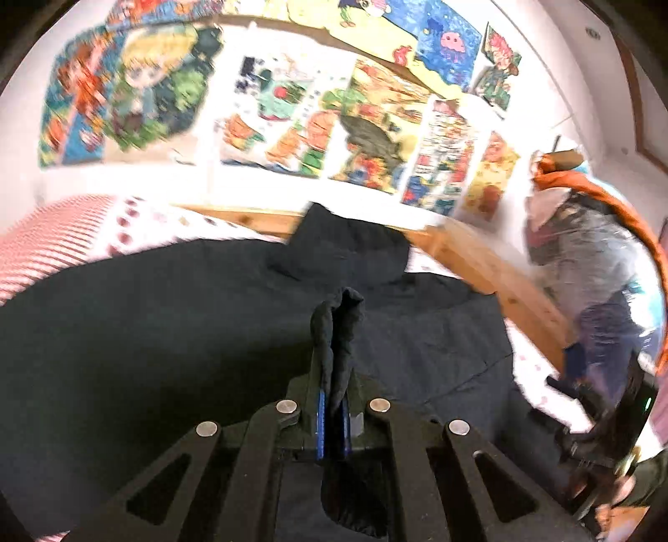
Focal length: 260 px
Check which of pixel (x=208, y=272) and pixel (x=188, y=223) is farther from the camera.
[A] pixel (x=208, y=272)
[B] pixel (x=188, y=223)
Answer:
[B]
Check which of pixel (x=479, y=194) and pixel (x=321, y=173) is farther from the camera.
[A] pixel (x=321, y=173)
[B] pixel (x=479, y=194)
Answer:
[B]
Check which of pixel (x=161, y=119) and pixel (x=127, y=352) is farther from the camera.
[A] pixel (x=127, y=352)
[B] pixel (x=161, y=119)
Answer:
[B]
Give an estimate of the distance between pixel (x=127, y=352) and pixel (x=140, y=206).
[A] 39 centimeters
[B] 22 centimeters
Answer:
[B]
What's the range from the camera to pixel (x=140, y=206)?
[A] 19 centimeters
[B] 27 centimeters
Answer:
[B]
